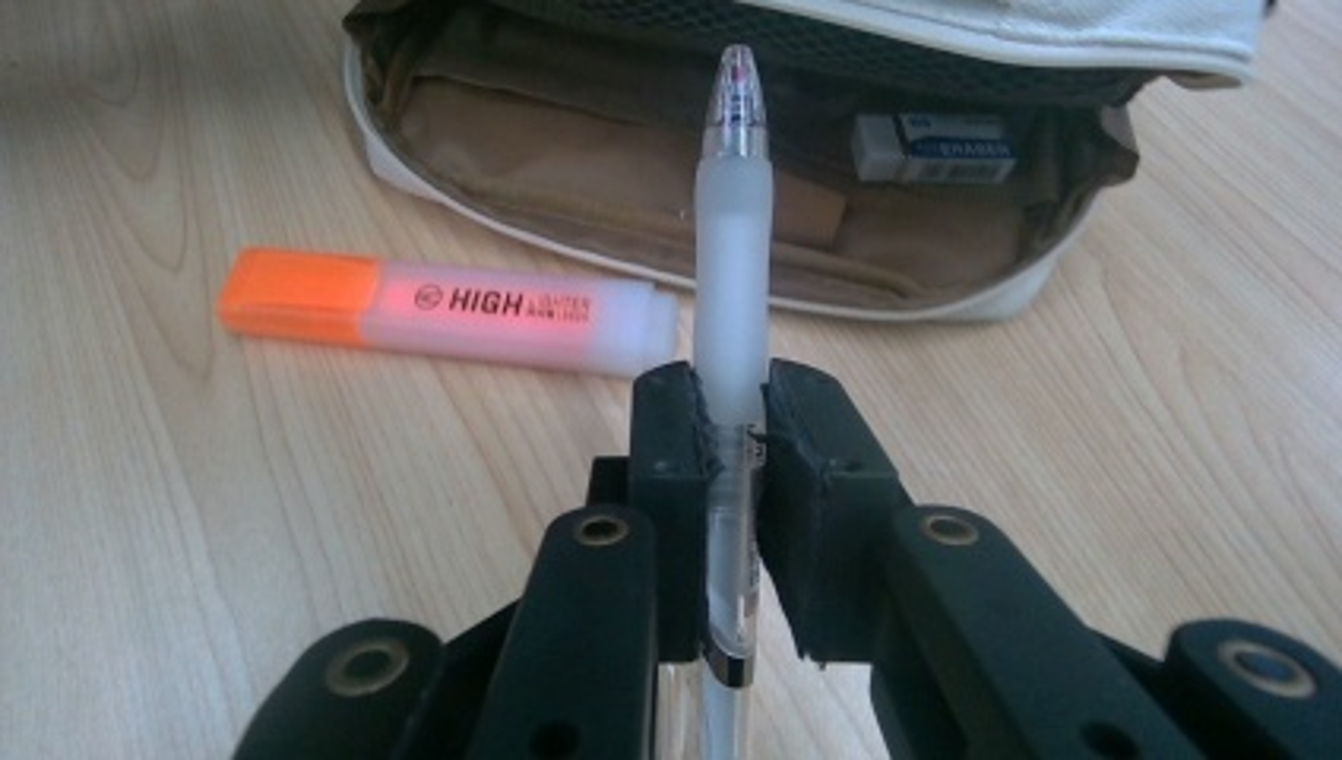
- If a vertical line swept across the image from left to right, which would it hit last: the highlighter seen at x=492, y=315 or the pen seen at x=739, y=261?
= the pen
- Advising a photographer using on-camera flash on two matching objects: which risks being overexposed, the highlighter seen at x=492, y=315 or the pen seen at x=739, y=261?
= the pen
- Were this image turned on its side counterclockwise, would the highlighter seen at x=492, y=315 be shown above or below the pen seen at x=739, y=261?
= below
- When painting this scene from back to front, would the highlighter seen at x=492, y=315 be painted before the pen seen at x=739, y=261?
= yes
